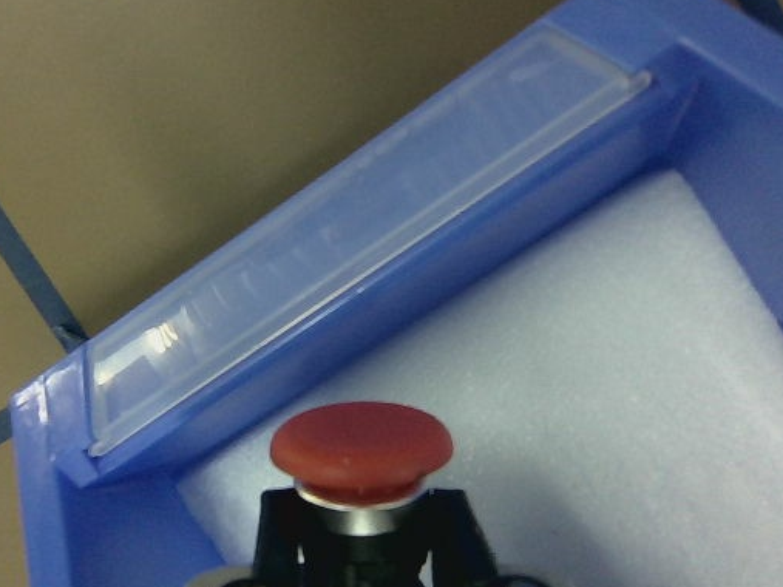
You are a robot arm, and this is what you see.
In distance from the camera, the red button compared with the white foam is closer.
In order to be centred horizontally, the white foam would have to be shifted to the left.
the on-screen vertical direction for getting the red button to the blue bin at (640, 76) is up
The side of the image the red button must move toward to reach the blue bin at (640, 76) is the right.
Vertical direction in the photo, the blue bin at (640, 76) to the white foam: down.
